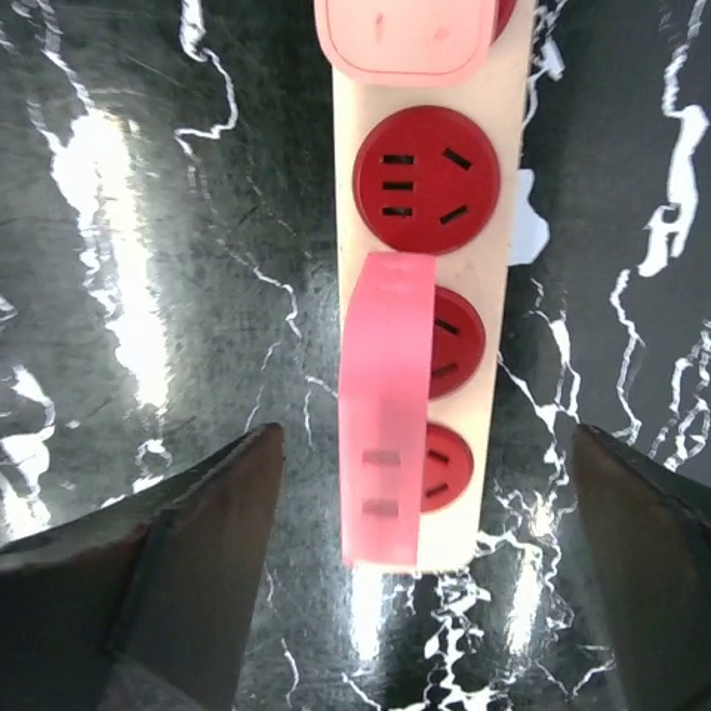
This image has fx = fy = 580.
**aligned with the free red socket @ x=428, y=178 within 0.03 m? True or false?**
false

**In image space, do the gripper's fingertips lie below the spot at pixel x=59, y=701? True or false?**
False.

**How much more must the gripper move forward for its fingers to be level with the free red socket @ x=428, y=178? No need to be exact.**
Looking down the gripper's axis, the fingertips are behind the free red socket @ x=428, y=178 by 0.04 m.

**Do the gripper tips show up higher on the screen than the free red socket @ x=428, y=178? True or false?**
False.

